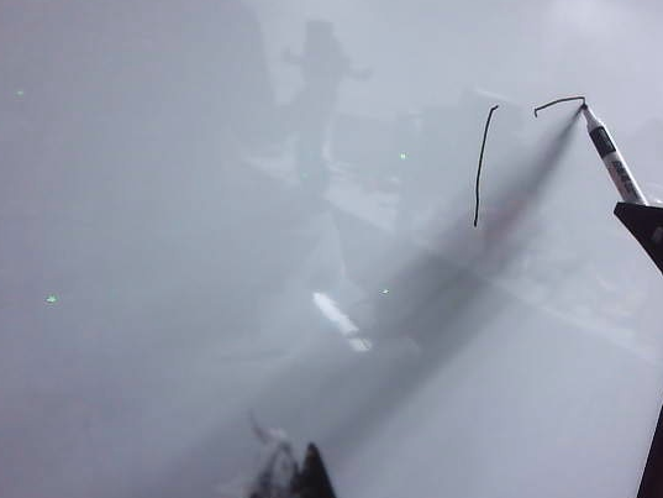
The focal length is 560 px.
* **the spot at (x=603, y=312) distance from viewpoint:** 56 cm
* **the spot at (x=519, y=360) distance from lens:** 52 cm
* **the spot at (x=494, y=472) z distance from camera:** 55 cm
